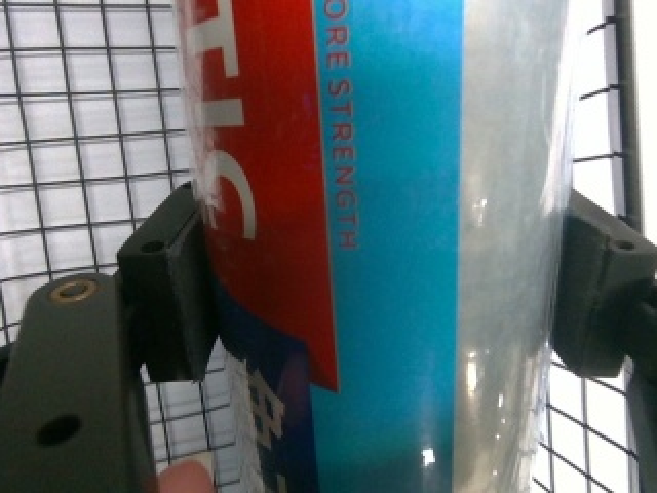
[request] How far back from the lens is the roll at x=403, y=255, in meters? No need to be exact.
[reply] 0.06 m.
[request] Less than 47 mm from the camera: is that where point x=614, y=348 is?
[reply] No.
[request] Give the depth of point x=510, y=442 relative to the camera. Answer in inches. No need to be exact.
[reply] 3 in.
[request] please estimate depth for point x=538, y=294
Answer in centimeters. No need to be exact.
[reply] 7 cm.
